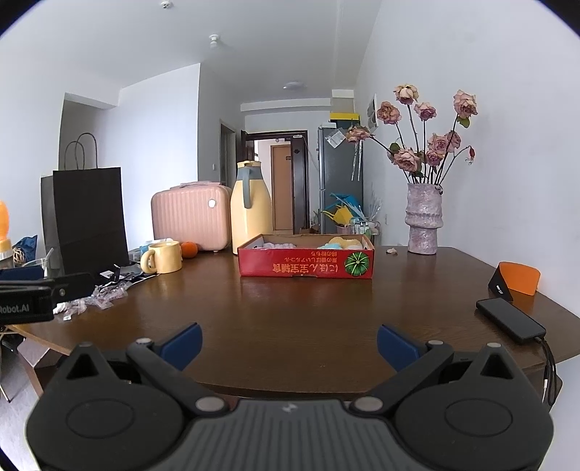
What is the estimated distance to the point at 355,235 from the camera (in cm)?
81.6

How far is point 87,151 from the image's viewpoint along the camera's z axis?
295.6 centimetres

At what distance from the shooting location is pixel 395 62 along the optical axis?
1.406m

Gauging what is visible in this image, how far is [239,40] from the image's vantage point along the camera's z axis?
2.196 meters

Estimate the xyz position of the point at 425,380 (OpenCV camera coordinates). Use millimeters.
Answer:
(41, 37, 69)

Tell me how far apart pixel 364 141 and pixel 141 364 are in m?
3.481

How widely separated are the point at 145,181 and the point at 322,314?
3.390 meters

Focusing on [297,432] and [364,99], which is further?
[364,99]

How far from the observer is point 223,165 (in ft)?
13.086

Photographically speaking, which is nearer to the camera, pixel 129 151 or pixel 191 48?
pixel 191 48

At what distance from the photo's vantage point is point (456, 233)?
95.4cm

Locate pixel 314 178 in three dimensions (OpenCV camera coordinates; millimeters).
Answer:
(456, -1532, 4922)

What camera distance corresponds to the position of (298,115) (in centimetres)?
466.6

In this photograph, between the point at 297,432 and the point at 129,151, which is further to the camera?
the point at 129,151

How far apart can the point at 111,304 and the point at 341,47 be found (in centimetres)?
314.7

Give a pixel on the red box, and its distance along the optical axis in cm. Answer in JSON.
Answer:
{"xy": [306, 263], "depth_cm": 62.9}

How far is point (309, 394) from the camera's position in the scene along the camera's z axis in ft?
0.866

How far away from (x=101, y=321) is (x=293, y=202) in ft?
16.228

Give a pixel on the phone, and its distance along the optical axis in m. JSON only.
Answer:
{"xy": [509, 321], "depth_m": 0.329}
